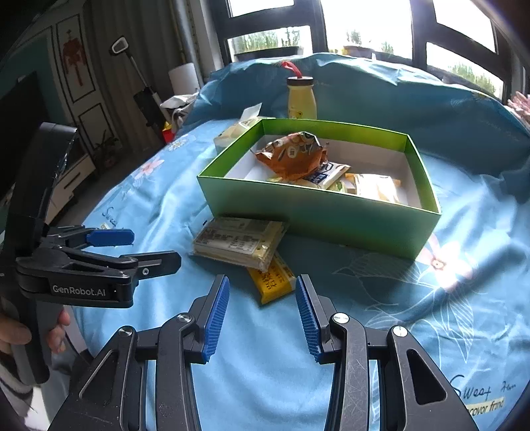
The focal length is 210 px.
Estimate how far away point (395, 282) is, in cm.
17.3
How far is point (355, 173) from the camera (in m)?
0.307
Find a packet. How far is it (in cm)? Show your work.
Location: (293, 156)
Endpoints: (280, 137), (307, 175)
Size in pixels = √((307 - 280)² + (175 - 137)²) = 47 px
Actual size ≈ 5.5 cm
Depth = focal length × actual size / size in pixels = 210 × 5.5 / 47 = 24.6 cm
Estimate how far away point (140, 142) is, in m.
1.830
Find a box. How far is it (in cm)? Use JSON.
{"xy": [236, 189], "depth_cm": 22.1}
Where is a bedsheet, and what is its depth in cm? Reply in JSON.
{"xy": [265, 386], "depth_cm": 12.9}
